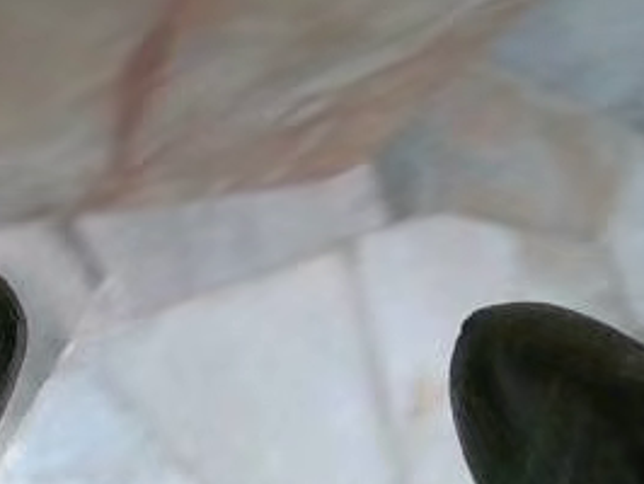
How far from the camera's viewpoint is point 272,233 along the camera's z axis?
75.8 cm

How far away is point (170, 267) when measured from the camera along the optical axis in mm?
713

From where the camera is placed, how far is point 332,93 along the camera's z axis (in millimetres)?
395

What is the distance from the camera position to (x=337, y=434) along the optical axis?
29.27 inches

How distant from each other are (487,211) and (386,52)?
0.51 meters

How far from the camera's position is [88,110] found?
334mm

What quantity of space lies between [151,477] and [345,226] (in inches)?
9.99

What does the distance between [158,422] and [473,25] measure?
1.355 feet

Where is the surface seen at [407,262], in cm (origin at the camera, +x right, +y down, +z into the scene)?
(6.5, 1.7, 81.1)

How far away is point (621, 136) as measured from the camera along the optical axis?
0.94m

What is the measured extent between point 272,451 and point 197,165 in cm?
34.1

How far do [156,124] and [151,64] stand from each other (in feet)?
0.19

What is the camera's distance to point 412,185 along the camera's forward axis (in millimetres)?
832

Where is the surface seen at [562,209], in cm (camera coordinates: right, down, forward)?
(20.3, -2.8, 89.6)

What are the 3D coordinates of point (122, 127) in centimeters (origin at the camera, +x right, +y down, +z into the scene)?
(-7.5, -4.3, 36.0)

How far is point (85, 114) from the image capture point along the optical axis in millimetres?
338

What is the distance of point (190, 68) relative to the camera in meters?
0.33

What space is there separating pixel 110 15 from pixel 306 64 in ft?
0.33
